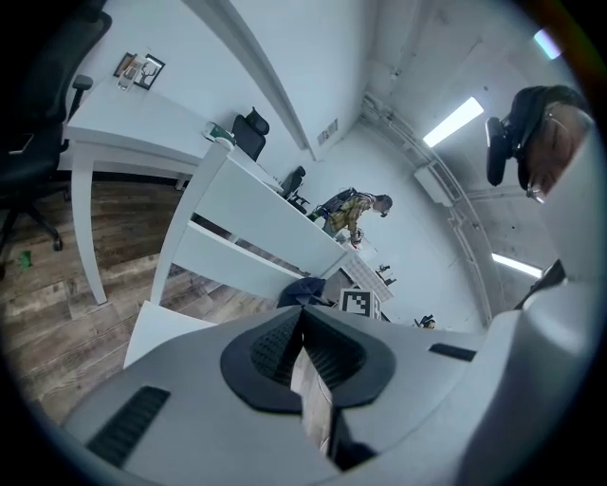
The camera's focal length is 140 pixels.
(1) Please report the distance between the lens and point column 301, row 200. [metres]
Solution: Around 3.24 meters.
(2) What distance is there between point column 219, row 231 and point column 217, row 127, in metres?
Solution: Around 1.00 meters.
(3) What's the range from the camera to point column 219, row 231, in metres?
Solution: Around 1.29 meters.
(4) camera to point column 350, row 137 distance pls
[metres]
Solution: Around 2.84 meters.
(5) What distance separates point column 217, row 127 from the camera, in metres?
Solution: Around 0.49 meters.
